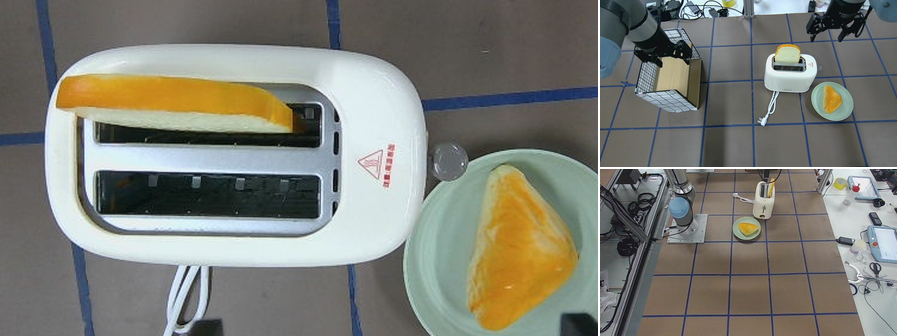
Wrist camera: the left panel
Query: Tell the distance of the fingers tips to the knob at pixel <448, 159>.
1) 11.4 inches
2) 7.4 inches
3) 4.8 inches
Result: 2)
